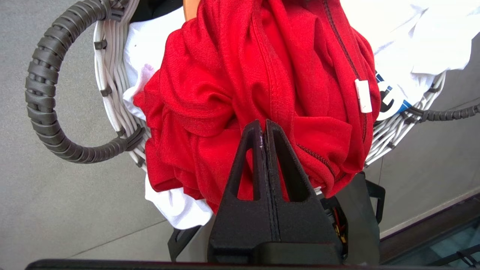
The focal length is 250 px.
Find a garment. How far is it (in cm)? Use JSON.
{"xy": [267, 59], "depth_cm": 14.2}
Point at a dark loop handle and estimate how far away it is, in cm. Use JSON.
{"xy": [89, 11], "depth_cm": 16.3}
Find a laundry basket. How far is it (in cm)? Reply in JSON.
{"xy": [109, 12], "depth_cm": 18.2}
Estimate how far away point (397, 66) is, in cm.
23.6
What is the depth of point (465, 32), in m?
0.212
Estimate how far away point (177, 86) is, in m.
0.153
